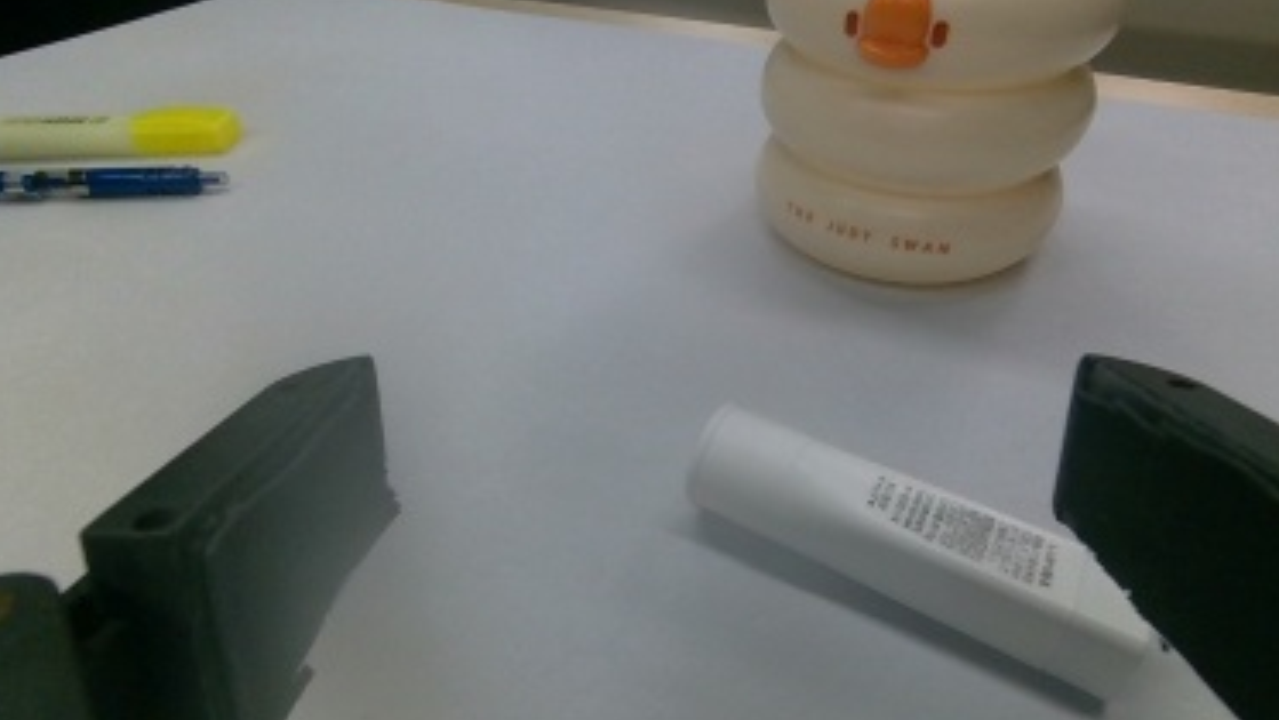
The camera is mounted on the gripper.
Which image half, left or right, should the arm drop a lid in so it shares a side with the white cylindrical tube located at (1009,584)? Right
If a hand at the photo's centre retreats from the white cylindrical tube, does it go right or left? Left
